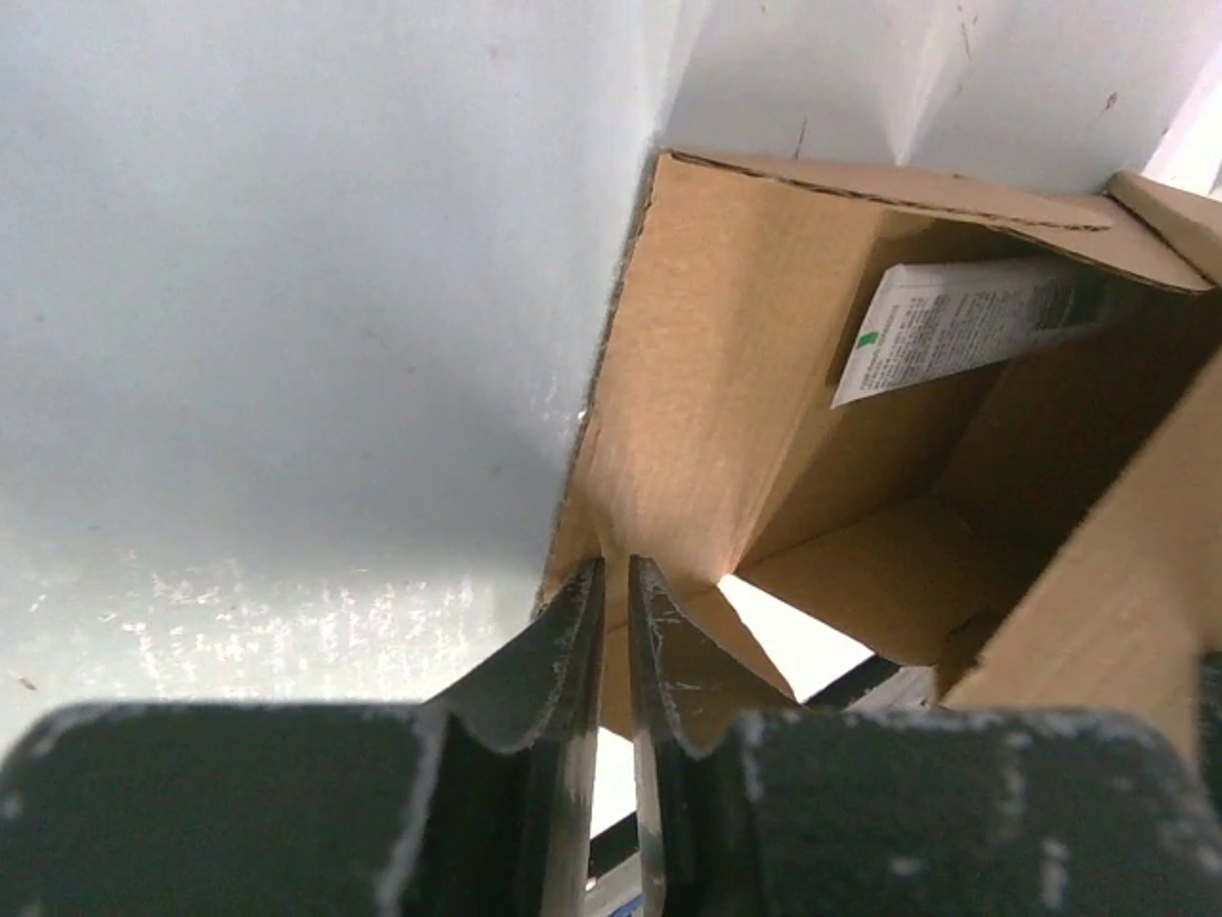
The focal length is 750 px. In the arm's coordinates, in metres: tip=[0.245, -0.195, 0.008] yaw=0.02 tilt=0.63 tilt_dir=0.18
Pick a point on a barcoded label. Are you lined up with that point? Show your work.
Barcoded label: pixel (940, 319)
Spot straight below the gripper: (605, 549)
Offset right in the image ≈ 0.084 m
Offset up in the image ≈ 0.026 m
Image right, in the arm's axes = (cos(yaw), sin(yaw)) = (cos(0.02), sin(0.02)) = (1.000, 0.020)
Image up, in the arm's axes = (-sin(yaw), cos(yaw)) = (-0.020, 1.000)
Move = offset right · image right + offset up · image up = 0.084 · (1.000, 0.020) + 0.026 · (-0.020, 1.000) = (0.083, 0.028) m
New position = tip + move = (0.245, -0.195) + (0.083, 0.028) = (0.328, -0.167) m
Distance to move = √(0.083² + 0.028²) = 0.088 m
Lined up (within 0.02 m)? 0.088 ≥ 0.02, so no
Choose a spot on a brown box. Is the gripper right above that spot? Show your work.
Brown box: pixel (969, 520)
Spot straight below the gripper: (605, 549)
Offset right in the image ≈ 0.134 m
Offset up in the image ≈ -0.069 m, after correcting for the viewing angle (in raw pixels, the point is above the landing spot)
Image right, in the arm's axes = (cos(yaw), sin(yaw)) = (cos(0.02), sin(0.02)) = (1.000, 0.020)
Image up, in the arm's axes = (-sin(yaw), cos(yaw)) = (-0.020, 1.000)
Move = offset right · image right + offset up · image up = 0.134 · (1.000, 0.020) + (-0.069) · (-0.020, 1.000) = (0.135, -0.066) m
New position = tip + move = (0.245, -0.195) + (0.135, -0.066) = (0.380, -0.261) m
Distance to move = √(0.135² + (-0.066)²) = 0.150 m
Lined up (within 0.02 m)? 0.150 ≥ 0.02, so no
